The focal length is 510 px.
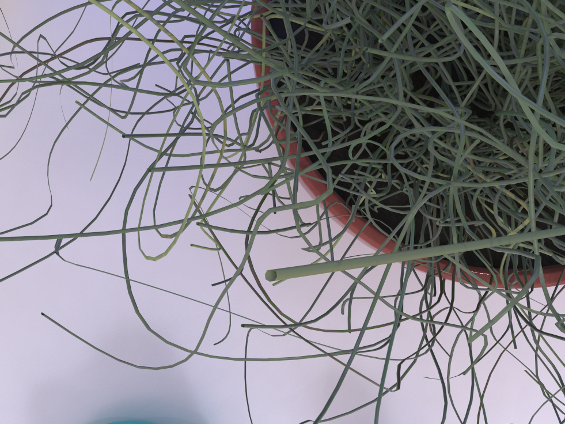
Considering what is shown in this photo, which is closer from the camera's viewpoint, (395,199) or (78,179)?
(395,199)

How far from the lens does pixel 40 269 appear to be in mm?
332

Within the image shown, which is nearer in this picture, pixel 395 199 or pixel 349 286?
pixel 395 199

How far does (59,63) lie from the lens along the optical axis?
332mm

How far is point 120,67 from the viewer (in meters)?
0.33

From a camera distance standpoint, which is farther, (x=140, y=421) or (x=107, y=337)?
(x=107, y=337)

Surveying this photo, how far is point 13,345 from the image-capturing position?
1.09ft

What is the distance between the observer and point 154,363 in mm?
332

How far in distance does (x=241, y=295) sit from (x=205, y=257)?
34 millimetres

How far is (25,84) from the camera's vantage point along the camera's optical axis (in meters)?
0.33

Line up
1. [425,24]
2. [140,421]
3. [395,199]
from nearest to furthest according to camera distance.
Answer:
1. [425,24]
2. [395,199]
3. [140,421]

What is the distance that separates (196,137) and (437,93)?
0.16m

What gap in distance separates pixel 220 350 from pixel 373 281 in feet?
0.36

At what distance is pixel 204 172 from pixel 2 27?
16cm

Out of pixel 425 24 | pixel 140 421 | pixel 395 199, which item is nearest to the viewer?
pixel 425 24

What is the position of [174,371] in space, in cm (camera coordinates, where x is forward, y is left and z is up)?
(33, 7, -10)

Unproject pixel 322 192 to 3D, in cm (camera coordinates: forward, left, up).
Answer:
(22, -2, 1)

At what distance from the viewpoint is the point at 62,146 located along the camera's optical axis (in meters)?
0.33

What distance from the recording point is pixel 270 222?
0.33 meters

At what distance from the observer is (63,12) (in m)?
0.19

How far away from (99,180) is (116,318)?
0.30 feet

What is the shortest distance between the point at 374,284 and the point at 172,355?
0.46 ft

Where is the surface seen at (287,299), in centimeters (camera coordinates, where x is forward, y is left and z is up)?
(33, 0, -6)
